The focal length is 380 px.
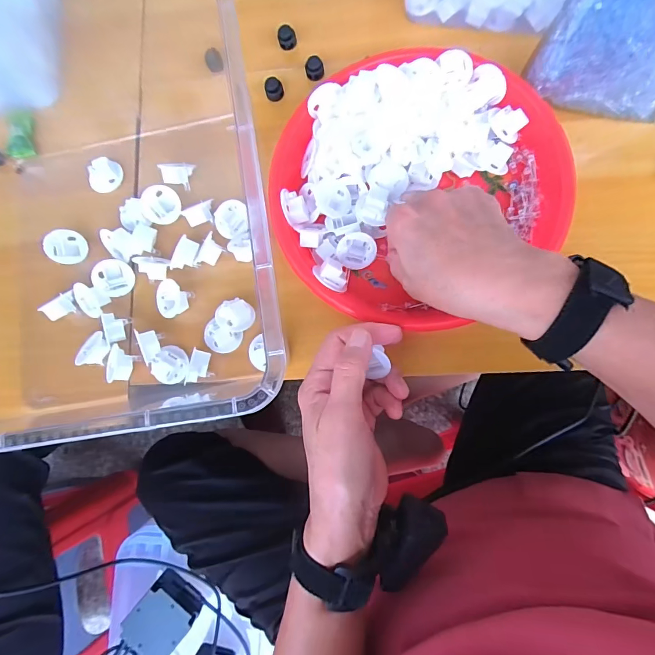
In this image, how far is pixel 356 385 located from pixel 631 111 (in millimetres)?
324

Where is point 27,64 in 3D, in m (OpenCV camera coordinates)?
(-0.292, -0.256, 0.374)

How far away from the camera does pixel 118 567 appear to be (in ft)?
1.753

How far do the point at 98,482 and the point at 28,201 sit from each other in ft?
1.783

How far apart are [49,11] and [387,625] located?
62.8 centimetres

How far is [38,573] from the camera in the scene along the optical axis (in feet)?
1.411

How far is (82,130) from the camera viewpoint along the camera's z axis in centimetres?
38.9

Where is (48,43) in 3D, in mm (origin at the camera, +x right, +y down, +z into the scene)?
(-276, -281, 380)

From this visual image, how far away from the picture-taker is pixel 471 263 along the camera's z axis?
0.723ft

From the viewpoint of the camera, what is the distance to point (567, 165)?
30.6 cm

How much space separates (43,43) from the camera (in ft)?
1.228

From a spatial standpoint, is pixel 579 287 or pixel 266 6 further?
pixel 266 6

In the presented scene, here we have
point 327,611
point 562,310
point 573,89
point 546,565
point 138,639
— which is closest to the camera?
point 562,310

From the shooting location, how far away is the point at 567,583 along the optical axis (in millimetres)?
245

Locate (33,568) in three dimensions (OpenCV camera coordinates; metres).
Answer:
(-0.323, 0.265, 0.422)

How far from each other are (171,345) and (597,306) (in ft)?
1.037

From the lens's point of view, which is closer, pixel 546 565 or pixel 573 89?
pixel 546 565

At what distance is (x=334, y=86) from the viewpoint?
319 millimetres

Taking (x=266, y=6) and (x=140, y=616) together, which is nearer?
(x=266, y=6)

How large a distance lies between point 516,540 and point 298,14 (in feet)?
1.666

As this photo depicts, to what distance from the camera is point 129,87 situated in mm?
408

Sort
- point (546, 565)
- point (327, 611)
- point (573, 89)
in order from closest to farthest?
1. point (327, 611)
2. point (546, 565)
3. point (573, 89)

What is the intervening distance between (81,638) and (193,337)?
1.707ft
